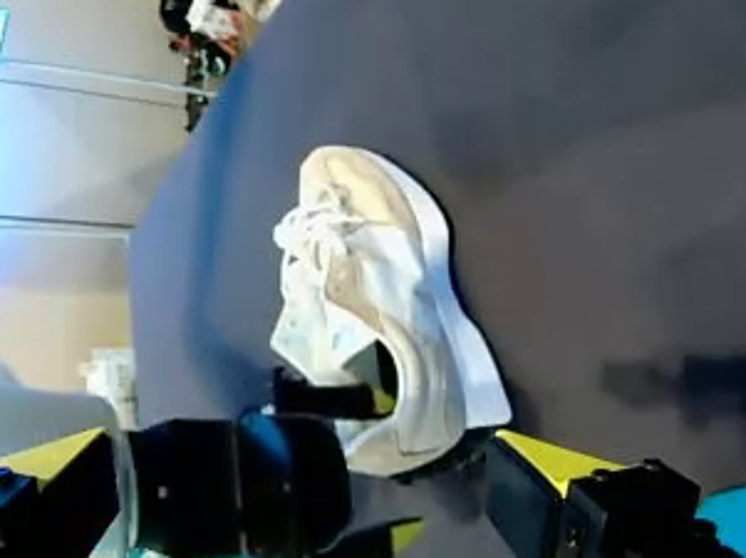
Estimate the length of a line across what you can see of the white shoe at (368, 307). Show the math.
Real size ≈ 13.8 cm
Opposite edges: (270, 341), (448, 280)
Size in the image = √((448 - 270)² + (341 - 280)²) = 188 px
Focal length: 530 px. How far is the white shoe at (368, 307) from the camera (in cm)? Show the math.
Depth = focal length × real size / size in the image = 530 × 13.8 / 188 = 38.9 cm
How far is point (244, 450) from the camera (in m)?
0.224
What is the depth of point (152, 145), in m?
2.657
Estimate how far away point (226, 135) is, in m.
0.767
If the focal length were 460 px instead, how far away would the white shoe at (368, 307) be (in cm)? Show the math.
Depth = focal length × real size / size in the image = 460 × 13.8 / 188 = 33.8 cm
